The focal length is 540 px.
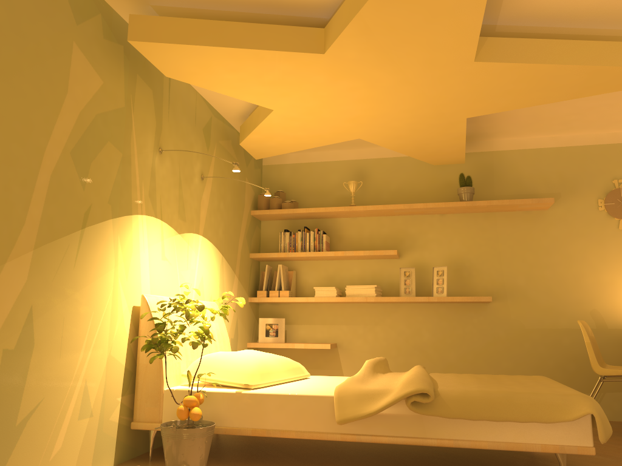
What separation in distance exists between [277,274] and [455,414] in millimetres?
2619

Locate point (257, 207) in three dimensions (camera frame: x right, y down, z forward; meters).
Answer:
(-0.50, -0.24, 5.04)

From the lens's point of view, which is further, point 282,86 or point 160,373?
point 282,86

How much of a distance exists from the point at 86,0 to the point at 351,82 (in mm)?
1474

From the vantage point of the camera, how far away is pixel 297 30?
2.88 m

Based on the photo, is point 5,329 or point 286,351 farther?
point 286,351

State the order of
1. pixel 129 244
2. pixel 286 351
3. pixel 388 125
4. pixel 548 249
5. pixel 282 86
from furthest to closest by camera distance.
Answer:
1. pixel 286 351
2. pixel 548 249
3. pixel 388 125
4. pixel 282 86
5. pixel 129 244

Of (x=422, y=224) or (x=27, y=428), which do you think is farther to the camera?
(x=422, y=224)

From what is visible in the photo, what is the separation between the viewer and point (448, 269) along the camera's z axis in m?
4.78

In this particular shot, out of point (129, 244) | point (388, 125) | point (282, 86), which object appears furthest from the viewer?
point (388, 125)

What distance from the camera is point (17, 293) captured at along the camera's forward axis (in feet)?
7.14

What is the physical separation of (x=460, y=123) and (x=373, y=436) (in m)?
2.28

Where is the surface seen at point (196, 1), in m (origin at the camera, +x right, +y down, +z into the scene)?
(-0.60, -1.22, 2.83)

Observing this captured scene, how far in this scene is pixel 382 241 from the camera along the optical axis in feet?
16.2

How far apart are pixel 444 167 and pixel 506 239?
855mm

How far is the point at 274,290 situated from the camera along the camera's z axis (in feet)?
16.3

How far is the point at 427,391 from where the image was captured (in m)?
2.45

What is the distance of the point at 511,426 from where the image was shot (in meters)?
2.47

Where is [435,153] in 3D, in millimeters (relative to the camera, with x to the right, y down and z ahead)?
(1038, -665, 4481)

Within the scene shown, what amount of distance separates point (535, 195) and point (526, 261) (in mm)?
585

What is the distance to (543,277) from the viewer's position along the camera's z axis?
4.59 meters

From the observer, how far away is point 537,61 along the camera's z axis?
2960mm

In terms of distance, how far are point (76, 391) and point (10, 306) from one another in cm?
59
